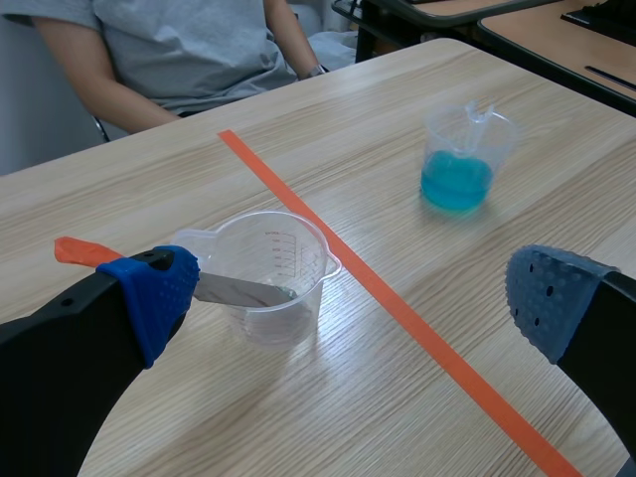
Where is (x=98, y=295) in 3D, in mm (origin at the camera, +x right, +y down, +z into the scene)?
(-44, 10, 77)

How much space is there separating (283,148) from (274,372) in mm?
299

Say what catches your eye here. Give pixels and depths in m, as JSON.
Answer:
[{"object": "strip", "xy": [240, 290], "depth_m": 0.276}]

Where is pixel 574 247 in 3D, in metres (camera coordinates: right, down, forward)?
(0.269, 0.002, 0.411)

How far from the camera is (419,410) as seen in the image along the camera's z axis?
0.30 m

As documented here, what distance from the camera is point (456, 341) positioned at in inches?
13.20

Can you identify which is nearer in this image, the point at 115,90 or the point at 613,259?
the point at 613,259

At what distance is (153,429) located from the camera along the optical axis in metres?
0.28

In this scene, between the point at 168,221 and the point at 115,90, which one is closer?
the point at 168,221

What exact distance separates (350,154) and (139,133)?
0.28 m

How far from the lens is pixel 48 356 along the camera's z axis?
6.6 cm

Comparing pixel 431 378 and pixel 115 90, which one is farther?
pixel 115 90

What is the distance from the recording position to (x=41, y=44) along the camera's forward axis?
0.79 meters

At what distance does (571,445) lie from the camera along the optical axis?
0.28m

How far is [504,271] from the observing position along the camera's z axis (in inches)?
15.21

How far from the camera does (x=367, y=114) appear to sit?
562 millimetres

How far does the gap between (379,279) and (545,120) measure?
1.311 feet

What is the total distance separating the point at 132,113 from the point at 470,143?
2.066 feet
